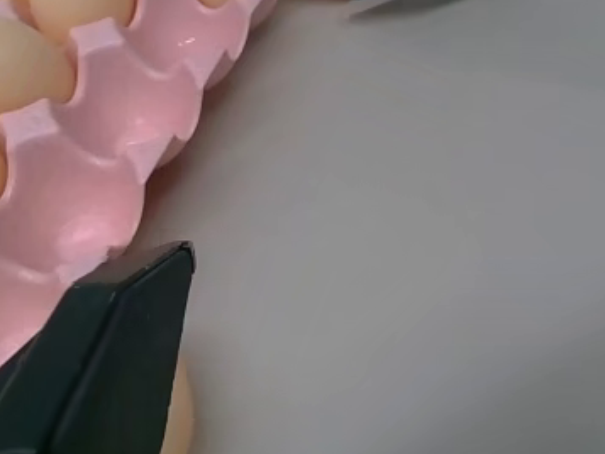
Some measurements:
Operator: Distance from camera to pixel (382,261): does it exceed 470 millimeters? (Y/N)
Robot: N.
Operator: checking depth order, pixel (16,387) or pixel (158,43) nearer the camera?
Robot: pixel (16,387)
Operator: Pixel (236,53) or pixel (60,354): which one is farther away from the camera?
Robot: pixel (236,53)
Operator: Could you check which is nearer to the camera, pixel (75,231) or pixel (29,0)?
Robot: pixel (75,231)
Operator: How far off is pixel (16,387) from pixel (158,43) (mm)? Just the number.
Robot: 215
